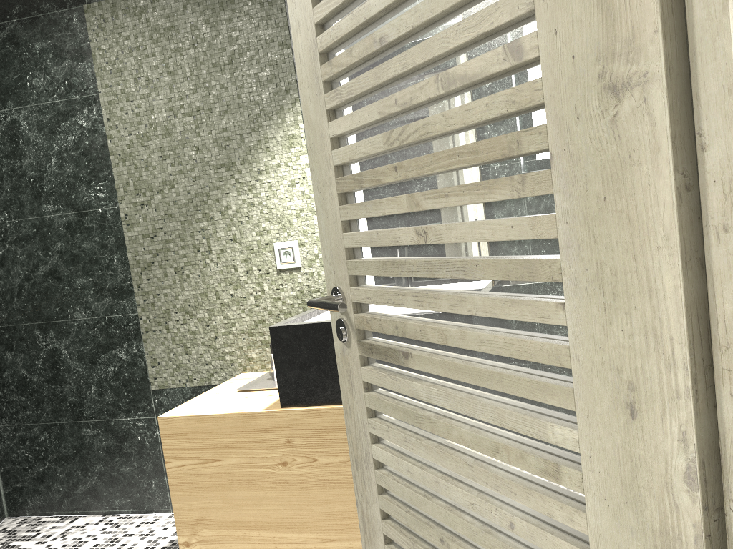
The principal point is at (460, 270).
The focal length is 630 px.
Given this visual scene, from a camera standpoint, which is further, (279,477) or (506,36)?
(279,477)

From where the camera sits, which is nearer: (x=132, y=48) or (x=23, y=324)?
(x=132, y=48)

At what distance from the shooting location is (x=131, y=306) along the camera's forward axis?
3204mm

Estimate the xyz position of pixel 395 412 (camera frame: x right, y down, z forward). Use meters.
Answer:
(-0.15, 0.32, 1.42)

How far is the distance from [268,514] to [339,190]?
158 centimetres

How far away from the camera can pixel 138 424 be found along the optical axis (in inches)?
129

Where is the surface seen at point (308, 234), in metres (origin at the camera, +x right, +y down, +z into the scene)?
(-0.72, -0.17, 2.98)

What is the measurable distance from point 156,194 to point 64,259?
0.65 metres

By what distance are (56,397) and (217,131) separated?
5.63ft

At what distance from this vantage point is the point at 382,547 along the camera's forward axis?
158 cm

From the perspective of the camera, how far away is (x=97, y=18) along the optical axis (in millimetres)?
3051

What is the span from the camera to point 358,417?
1587mm

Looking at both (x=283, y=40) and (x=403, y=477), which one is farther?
(x=283, y=40)

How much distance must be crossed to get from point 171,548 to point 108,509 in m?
0.71

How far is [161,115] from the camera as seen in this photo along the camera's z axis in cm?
305

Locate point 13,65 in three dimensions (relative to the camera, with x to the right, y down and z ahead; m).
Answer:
(-2.26, -1.04, 3.17)

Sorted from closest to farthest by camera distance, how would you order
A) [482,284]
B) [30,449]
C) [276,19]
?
[482,284] → [276,19] → [30,449]

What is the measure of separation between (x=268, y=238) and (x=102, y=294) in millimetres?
991

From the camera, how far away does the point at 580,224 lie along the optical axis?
88 centimetres

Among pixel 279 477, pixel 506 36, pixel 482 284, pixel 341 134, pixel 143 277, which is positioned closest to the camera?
pixel 506 36

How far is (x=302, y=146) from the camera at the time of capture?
2.93m

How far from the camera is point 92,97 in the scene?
10.2 ft

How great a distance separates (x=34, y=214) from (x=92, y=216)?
344 millimetres
